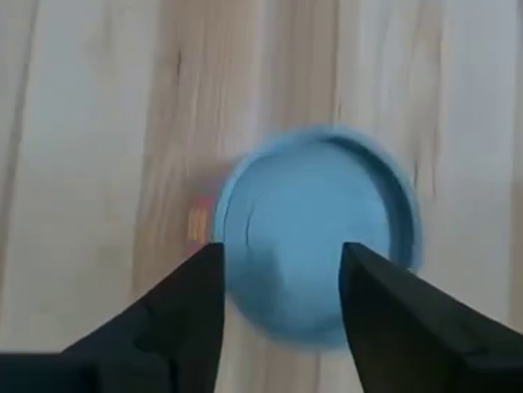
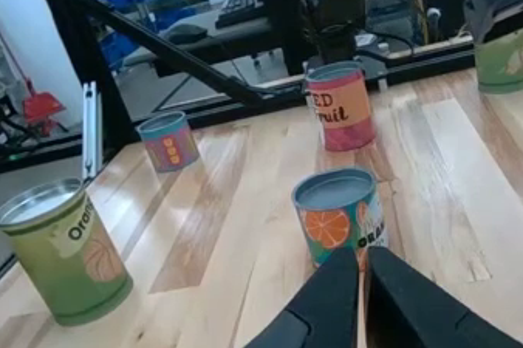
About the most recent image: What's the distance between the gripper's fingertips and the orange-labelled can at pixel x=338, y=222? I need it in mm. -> 236 mm.
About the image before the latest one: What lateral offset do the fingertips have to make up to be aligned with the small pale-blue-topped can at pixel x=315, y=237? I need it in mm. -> Right 11 mm.
